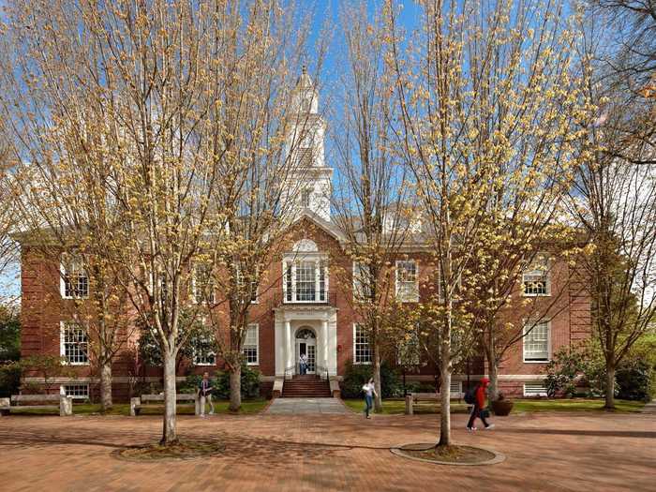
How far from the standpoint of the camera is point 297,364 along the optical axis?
107 feet

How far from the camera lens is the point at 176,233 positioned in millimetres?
12859

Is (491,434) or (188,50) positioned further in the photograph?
(491,434)

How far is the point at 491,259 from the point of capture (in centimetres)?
1350

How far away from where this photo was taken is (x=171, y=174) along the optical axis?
13055mm

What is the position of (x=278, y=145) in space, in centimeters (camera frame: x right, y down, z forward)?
(-166, -338, 1989)

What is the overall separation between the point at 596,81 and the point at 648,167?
4.58 m

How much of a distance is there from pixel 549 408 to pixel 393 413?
703 centimetres

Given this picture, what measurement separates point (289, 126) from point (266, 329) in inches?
600

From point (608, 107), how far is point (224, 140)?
1225 centimetres

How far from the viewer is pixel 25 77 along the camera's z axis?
551 inches

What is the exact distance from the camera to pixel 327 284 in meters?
32.4

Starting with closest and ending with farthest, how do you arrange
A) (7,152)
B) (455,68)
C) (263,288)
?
(455,68) < (7,152) < (263,288)

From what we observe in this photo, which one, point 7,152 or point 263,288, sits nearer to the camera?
point 7,152

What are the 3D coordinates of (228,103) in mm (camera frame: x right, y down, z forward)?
(-2832, -4042, 16734)

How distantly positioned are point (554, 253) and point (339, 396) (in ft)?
46.8

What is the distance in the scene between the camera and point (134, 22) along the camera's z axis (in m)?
13.0

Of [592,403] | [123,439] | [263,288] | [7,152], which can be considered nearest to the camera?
[123,439]

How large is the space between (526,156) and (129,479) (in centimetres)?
1117

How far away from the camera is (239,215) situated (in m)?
21.3

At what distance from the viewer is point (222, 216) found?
12875mm

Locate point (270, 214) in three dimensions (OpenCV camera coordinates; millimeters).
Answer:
(-2014, -1114, 20609)

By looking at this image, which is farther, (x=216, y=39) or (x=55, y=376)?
(x=55, y=376)
